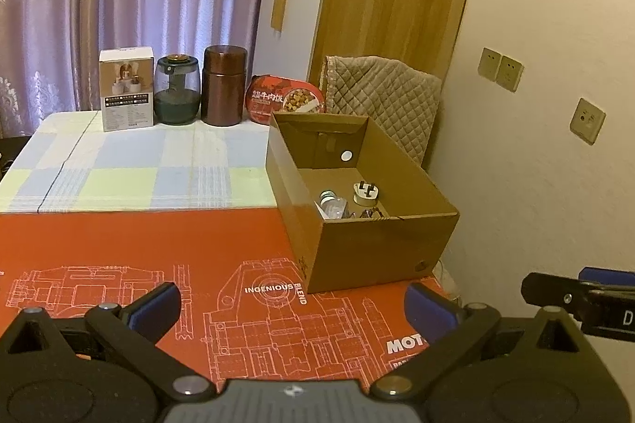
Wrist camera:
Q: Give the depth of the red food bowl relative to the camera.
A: About 87.4cm.
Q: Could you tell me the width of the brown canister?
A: About 11.1cm.
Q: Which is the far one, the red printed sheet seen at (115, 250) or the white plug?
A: The white plug.
